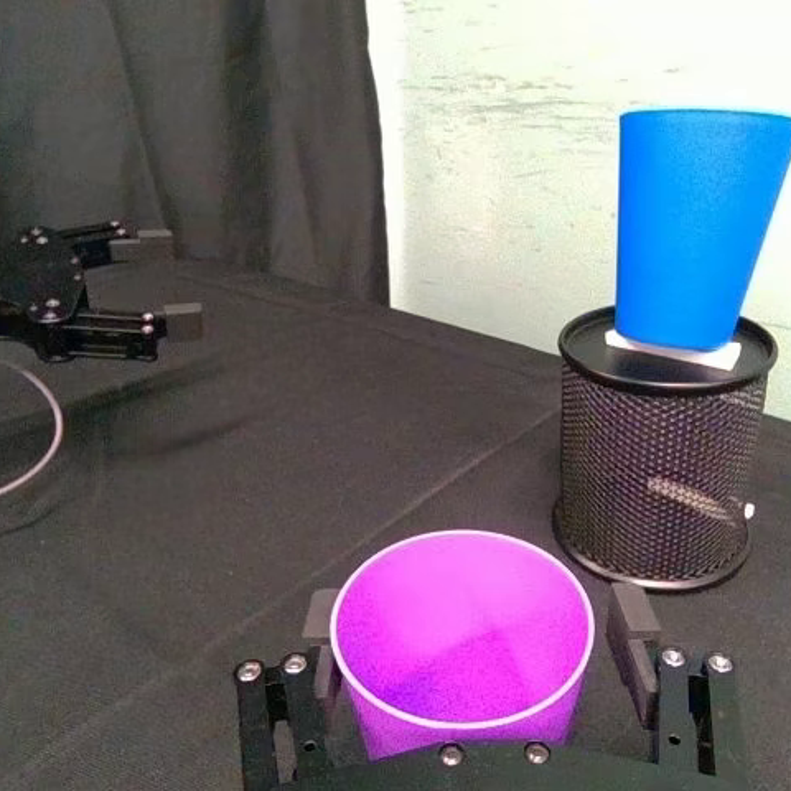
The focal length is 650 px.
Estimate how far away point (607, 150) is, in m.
0.724
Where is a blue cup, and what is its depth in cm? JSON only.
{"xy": [702, 172], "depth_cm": 21.6}
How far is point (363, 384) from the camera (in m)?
0.475
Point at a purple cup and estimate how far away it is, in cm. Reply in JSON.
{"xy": [465, 627], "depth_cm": 16.9}
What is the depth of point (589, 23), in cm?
68.7
